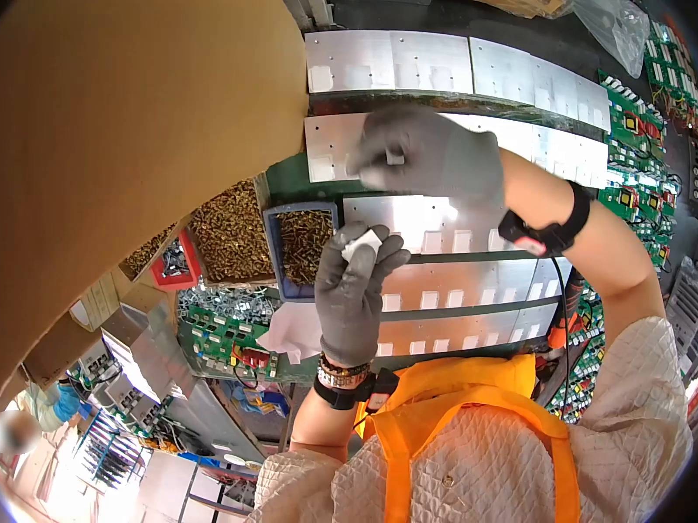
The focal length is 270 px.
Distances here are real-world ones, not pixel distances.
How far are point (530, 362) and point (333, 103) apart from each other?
0.613m

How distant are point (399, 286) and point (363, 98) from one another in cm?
33.9

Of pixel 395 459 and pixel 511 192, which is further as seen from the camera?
pixel 395 459

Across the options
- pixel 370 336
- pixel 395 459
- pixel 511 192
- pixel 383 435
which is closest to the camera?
pixel 511 192

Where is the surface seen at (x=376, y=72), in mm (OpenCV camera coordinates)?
(36, -229, 267)

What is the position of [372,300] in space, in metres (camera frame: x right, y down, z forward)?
(0.026, 0.044, 0.294)

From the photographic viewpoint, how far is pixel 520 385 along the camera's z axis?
1.278 ft

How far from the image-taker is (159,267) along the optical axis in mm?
377

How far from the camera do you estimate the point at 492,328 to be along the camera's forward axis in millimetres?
441

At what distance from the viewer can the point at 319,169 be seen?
1.043 ft

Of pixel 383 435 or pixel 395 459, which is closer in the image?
pixel 395 459

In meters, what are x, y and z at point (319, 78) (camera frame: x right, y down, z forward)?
(-0.033, -0.220, 0.266)

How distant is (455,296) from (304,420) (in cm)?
30.1

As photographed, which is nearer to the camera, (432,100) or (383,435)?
(383,435)

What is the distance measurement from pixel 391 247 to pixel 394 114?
13.7cm

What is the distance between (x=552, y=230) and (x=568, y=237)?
0.018 meters

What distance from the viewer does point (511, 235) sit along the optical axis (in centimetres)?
24.2

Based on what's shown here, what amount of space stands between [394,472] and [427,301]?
27.4cm

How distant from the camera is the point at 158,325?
17.64 inches

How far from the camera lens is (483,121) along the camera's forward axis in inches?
11.29

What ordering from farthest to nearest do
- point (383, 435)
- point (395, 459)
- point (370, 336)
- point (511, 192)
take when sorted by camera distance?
point (370, 336)
point (383, 435)
point (395, 459)
point (511, 192)

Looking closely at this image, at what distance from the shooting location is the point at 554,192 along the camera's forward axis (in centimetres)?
16.8

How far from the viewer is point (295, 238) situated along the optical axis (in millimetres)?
381
